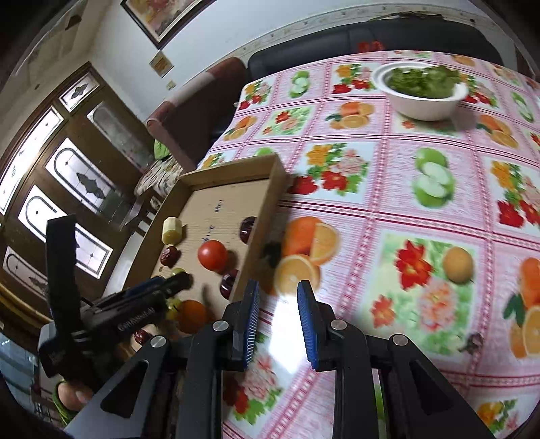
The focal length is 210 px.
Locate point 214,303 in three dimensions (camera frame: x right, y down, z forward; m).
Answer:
(-0.064, 0.074, 0.201)

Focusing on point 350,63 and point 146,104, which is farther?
point 146,104

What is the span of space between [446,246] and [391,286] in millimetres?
62

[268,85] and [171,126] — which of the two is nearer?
[268,85]

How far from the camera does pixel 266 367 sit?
148mm

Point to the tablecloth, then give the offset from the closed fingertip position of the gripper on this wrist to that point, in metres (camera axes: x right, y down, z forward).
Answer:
[388,209], offset (0.105, -0.058, 0.046)

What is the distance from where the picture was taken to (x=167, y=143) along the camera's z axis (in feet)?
3.739

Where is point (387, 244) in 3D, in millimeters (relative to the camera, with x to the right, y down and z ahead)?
(96, 10, 159)

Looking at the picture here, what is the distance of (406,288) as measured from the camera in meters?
0.134

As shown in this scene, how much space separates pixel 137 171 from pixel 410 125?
3347 mm

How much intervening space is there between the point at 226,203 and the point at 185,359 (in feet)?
0.787

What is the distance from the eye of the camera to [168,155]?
2128 millimetres

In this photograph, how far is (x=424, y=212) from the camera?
0.154 m

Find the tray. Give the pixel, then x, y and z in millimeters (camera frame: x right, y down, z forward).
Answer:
[270,189], at (-5, -45, 215)

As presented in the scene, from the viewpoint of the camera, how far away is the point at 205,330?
74 millimetres

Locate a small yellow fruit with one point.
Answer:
(458, 264)

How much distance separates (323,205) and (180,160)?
1.371 meters

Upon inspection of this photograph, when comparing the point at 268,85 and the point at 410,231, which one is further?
the point at 268,85

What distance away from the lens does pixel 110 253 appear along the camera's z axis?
232.8 centimetres

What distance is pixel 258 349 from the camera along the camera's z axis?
160 millimetres
